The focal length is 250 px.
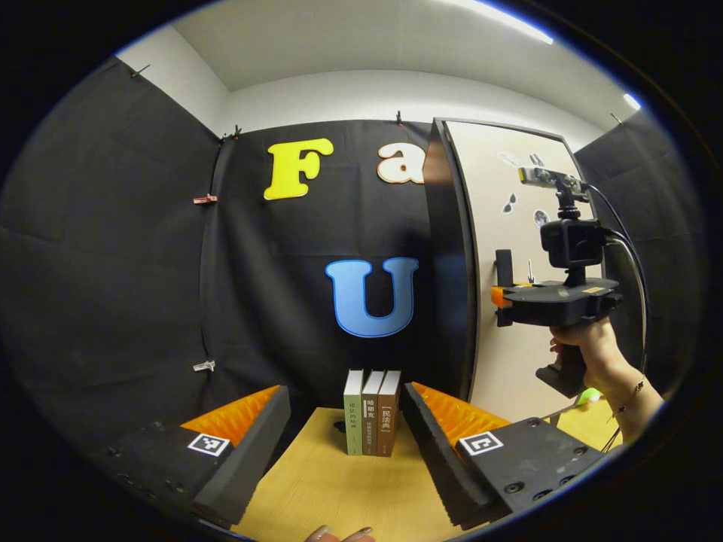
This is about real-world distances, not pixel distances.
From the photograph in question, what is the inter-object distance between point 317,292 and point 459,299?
0.516 metres

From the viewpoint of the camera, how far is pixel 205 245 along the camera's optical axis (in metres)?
0.739

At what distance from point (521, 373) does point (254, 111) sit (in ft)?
5.163

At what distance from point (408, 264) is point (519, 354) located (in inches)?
21.02

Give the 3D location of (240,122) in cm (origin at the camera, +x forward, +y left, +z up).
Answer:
(88.1, 59.0, 86.2)

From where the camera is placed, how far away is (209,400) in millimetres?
632

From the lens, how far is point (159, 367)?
442 millimetres

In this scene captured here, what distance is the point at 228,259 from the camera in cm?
79.7

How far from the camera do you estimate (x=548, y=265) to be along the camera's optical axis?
0.390 metres

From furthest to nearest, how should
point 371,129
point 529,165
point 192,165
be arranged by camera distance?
point 371,129 > point 192,165 > point 529,165

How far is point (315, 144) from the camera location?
2.856ft

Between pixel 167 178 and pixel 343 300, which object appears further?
pixel 343 300

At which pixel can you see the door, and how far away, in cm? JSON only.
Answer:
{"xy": [512, 361], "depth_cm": 40.0}

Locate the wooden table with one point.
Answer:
(331, 489)

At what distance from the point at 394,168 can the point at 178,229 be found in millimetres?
832

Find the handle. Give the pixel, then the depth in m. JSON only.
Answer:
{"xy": [504, 265], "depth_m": 0.374}

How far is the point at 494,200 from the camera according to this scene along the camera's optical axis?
1.358ft

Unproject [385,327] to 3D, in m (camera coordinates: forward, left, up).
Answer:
(0.853, -0.091, -0.232)

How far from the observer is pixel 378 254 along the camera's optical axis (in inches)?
34.06

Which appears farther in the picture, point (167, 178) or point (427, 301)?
point (427, 301)
